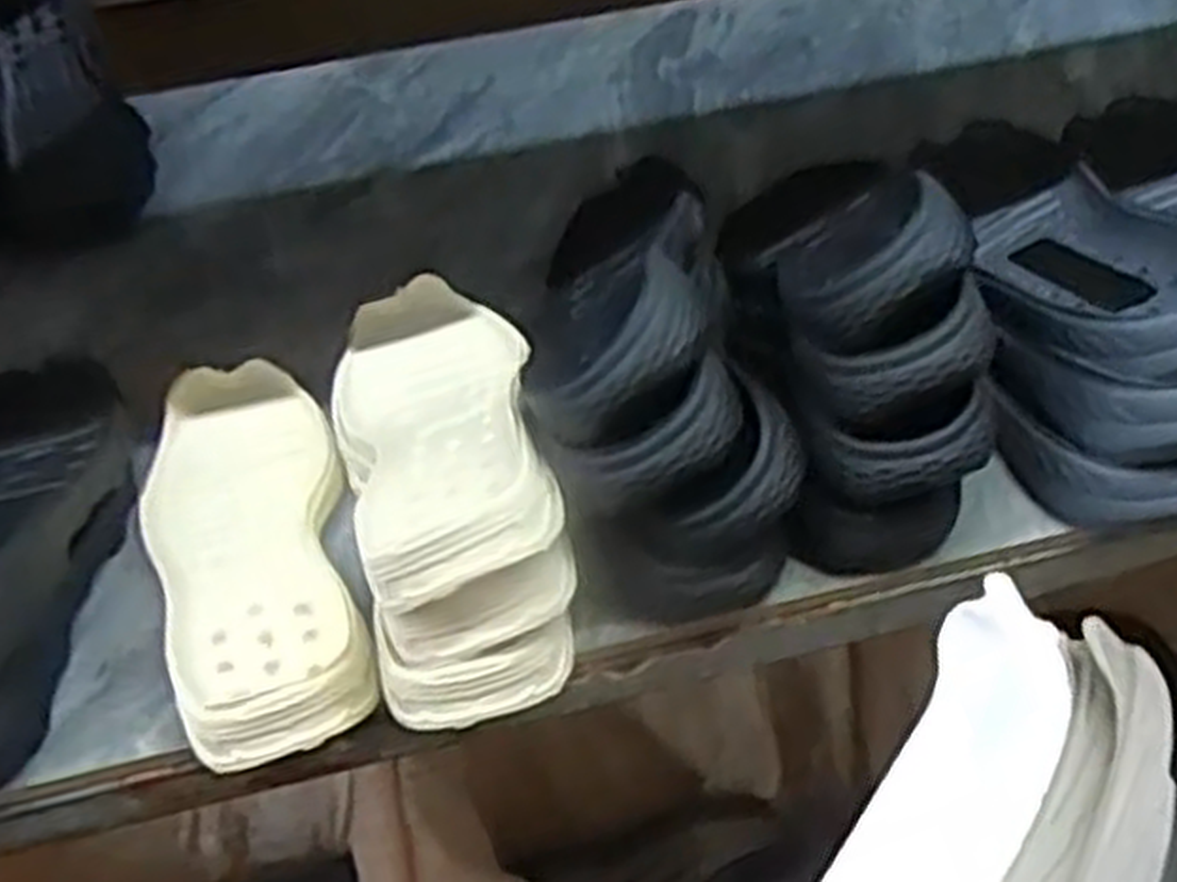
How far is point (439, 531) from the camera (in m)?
0.592
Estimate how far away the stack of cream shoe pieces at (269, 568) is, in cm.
65.4
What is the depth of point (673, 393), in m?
0.606
